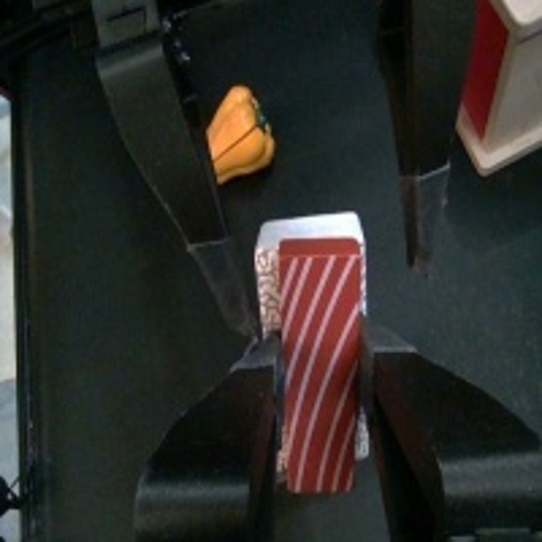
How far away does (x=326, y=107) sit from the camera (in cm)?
37.4

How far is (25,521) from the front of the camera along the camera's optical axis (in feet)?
1.049

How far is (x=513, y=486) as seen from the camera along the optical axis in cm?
6.7

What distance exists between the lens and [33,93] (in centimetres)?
47.3

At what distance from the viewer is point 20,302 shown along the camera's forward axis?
385 mm

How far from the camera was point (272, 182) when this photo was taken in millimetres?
362

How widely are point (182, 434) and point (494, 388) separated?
0.813 feet

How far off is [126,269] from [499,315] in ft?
0.966

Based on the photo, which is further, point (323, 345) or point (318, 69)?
point (318, 69)

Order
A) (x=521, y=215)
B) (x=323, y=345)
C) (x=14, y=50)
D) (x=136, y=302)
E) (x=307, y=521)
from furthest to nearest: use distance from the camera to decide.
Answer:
(x=14, y=50) → (x=136, y=302) → (x=521, y=215) → (x=307, y=521) → (x=323, y=345)

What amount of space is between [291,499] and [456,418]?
0.221m

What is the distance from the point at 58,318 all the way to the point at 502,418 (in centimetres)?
37.0

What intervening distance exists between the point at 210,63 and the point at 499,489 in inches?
16.15

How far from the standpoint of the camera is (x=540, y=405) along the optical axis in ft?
0.842

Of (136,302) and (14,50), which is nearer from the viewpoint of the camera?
(136,302)

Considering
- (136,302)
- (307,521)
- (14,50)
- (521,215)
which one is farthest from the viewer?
(14,50)

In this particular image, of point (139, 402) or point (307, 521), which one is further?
point (139, 402)

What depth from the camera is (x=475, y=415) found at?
79 mm

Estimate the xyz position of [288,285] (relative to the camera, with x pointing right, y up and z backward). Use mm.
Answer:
(5, -3, -121)

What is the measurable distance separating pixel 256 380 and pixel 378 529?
199 millimetres

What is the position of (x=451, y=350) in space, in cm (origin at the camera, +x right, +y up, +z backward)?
(12.3, -4.1, -28.2)

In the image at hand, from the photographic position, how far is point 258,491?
0.078m

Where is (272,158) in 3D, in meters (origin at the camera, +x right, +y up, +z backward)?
(0.002, 0.071, -0.369)
